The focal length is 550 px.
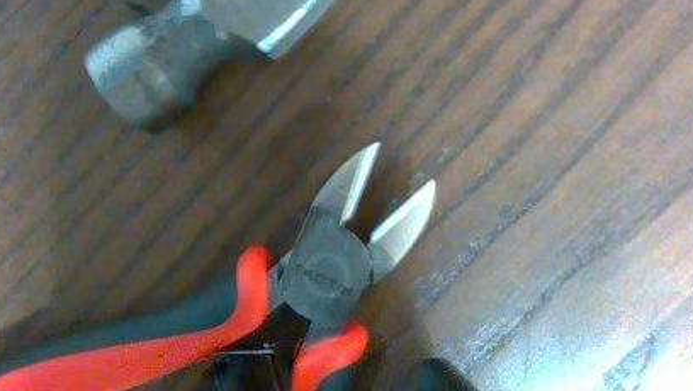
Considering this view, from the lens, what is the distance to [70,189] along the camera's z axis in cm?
9.5

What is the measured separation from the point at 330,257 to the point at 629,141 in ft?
0.178

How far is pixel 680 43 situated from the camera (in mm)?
93

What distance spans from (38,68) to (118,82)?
0.084 ft

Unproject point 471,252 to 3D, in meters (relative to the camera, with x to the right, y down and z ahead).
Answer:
(0.021, 0.010, 0.095)

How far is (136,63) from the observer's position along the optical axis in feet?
0.258

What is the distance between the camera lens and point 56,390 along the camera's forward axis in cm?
8.8

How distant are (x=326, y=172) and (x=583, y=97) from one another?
45 mm

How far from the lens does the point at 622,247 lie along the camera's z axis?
0.313 ft

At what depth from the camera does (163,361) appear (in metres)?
0.089

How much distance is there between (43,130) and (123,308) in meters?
0.034

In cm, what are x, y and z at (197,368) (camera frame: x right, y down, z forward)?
(-2.6, 3.0, 9.6)

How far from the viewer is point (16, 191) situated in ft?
0.311

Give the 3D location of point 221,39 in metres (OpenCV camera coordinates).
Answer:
(-0.018, -0.023, 0.081)

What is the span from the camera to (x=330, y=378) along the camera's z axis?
0.090 meters

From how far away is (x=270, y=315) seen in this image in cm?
9.4

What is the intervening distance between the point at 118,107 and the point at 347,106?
36 millimetres
